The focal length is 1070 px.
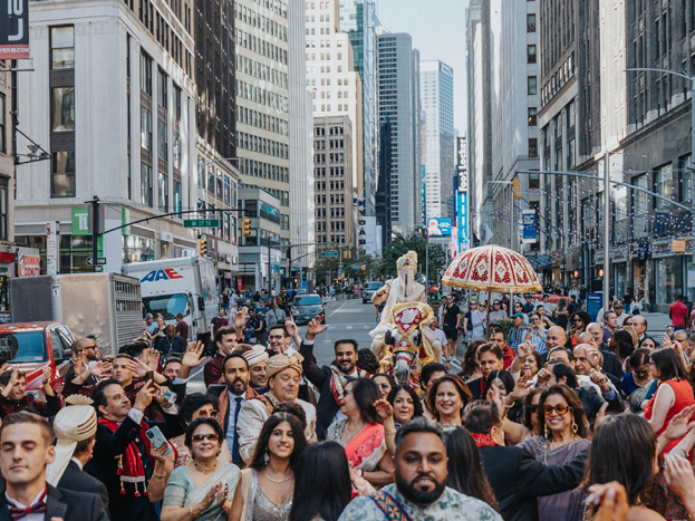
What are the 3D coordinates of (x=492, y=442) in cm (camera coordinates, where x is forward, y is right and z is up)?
(670, 91, -115)

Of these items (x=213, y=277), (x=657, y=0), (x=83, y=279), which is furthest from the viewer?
(x=657, y=0)

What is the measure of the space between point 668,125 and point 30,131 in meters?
34.8

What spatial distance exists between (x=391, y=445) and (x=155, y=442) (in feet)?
5.91

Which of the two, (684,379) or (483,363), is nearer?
(684,379)

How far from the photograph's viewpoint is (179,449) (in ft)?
26.6

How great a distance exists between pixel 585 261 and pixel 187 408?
61.4 m

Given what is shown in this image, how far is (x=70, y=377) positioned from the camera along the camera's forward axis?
11798 millimetres

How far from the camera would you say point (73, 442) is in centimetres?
651

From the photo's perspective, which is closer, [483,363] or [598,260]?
[483,363]

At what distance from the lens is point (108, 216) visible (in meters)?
60.8

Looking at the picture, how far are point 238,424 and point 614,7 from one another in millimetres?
66669

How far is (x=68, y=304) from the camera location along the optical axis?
95.4ft

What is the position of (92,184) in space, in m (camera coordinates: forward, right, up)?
(60.39, -14.14, 4.19)

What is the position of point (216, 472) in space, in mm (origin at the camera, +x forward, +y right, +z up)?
(6935, -837, -1365)

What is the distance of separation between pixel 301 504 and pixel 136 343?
306 inches

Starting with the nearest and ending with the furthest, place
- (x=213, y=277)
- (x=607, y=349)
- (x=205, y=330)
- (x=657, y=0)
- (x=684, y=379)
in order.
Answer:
(x=684, y=379)
(x=607, y=349)
(x=205, y=330)
(x=213, y=277)
(x=657, y=0)

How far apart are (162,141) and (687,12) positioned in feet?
118

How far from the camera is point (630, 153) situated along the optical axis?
62337 mm

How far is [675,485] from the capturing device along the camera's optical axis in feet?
15.4

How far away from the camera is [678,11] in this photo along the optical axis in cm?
5336

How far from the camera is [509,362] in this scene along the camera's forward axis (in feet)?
41.5

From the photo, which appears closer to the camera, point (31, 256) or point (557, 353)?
point (557, 353)
